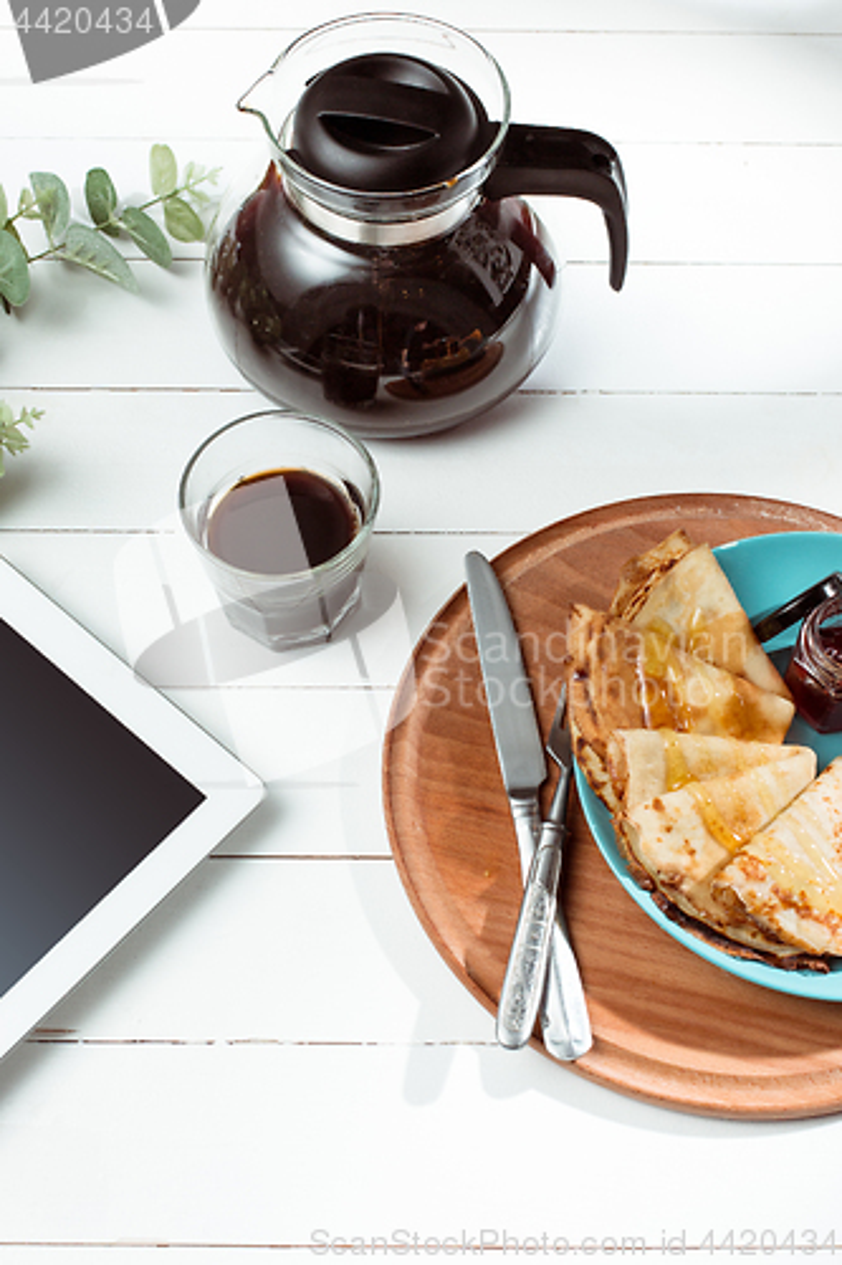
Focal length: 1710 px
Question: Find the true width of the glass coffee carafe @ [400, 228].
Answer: Around 0.155m

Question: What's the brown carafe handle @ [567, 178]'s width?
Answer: Around 0.028m

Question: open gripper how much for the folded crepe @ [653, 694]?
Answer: Around 0.088m

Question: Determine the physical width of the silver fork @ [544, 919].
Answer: Around 0.018m

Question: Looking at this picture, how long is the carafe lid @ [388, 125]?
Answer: Around 0.077m

